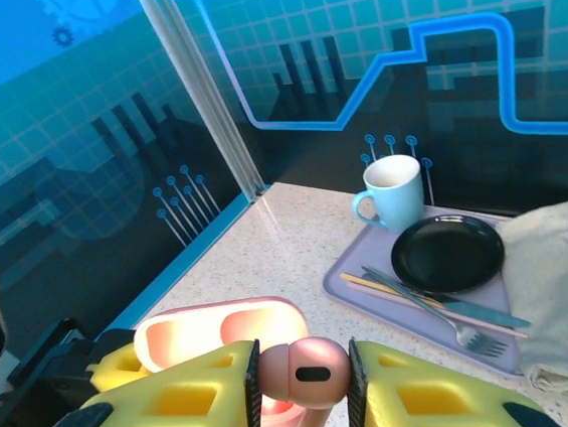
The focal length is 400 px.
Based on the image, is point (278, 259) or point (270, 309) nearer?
point (270, 309)

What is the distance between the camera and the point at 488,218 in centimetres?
58.0

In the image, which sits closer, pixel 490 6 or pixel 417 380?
pixel 417 380

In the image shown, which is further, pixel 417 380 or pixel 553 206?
pixel 553 206

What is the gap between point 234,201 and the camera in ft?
3.032

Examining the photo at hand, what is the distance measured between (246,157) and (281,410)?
0.800 metres

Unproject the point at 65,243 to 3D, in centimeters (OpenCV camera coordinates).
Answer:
(-36.6, 5.0, 67.0)

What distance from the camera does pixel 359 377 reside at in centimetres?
7.4

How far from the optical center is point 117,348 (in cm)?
15.5

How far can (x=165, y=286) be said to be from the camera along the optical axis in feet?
2.524

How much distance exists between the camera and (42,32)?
1.984ft

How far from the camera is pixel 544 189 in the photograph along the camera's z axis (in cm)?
51.8

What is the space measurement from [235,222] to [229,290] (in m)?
0.198

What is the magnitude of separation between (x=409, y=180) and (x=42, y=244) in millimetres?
583

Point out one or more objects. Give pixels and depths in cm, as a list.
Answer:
- grey napkin (549, 292): 43.6 cm
- blue mug (392, 191): 56.1 cm
- lilac tray (369, 253): 61.4 cm
- black plate (448, 253): 54.7 cm
- case (218, 335): 13.1 cm

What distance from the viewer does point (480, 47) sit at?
455 mm

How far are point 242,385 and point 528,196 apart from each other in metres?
0.589

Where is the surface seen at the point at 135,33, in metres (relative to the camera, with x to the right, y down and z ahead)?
(-0.263, -0.318, 0.704)
